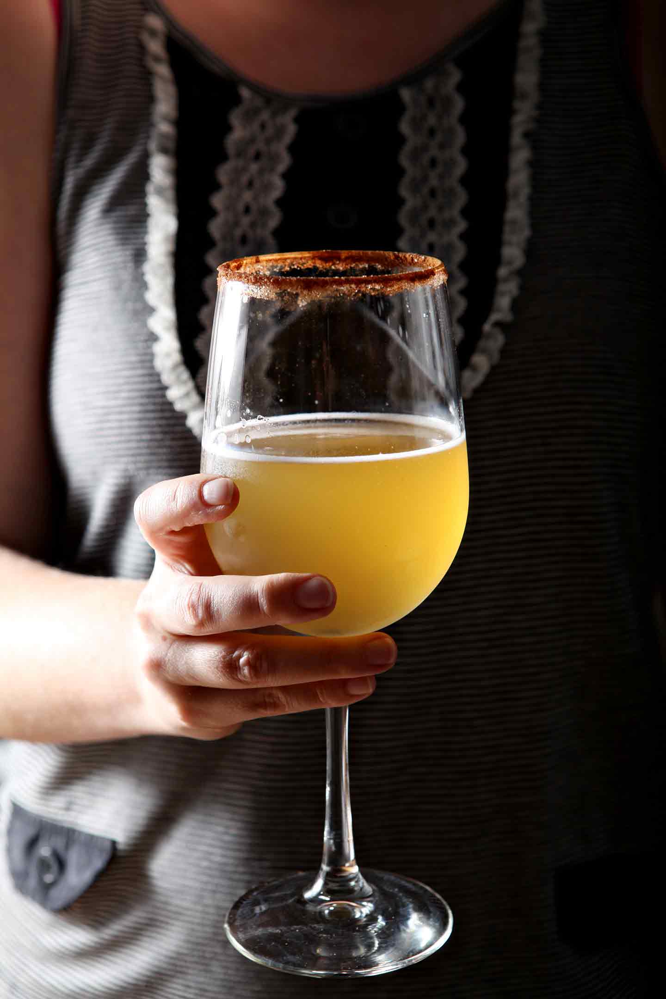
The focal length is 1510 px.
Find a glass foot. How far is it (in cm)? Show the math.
Pixel: (338, 926)
Endpoints: (225, 928), (453, 924)
Apparent size = sqrt((453 - 225)^2 + (928 - 924)^2) = 228 px
Actual size ≈ 7.6 cm
Depth = focal length * actual size / apparent size = 1510 * 7.6 / 228 = 50.3 cm
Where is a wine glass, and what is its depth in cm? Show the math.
Pixel: (347, 521)
Endpoints: (336, 251), (342, 975)
Apparent size = sqrt((342 - 336)^2 + (975 - 251)^2) = 724 px
Actual size ≈ 22.4 cm
Depth = focal length * actual size / apparent size = 1510 * 22.4 / 724 = 46.7 cm
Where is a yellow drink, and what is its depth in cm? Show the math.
Pixel: (343, 508)
Endpoints: (202, 466), (463, 527)
Apparent size = sqrt((463 - 202)^2 + (527 - 466)^2) = 268 px
Actual size ≈ 8.2 cm
Depth = focal length * actual size / apparent size = 1510 * 8.2 / 268 = 46.2 cm
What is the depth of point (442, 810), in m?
0.651
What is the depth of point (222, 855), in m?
0.640
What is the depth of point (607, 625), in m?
0.663
